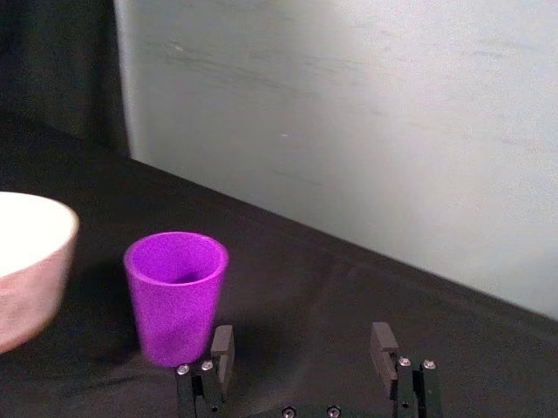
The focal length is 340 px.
Q1. Who's farther from the camera here, the point at 398,80 or the cup at 174,296?
A1. the point at 398,80

Q2. Depth to the point at 37,84, please. In meters, please. Round it.
A2. 0.83 metres

Q3. depth of the point at 234,145
In meters, please. Round it.
A3. 0.86 metres

Q4. Can you see whether the point at 418,129 or the point at 131,17 is farther from the camera?
A4. the point at 131,17

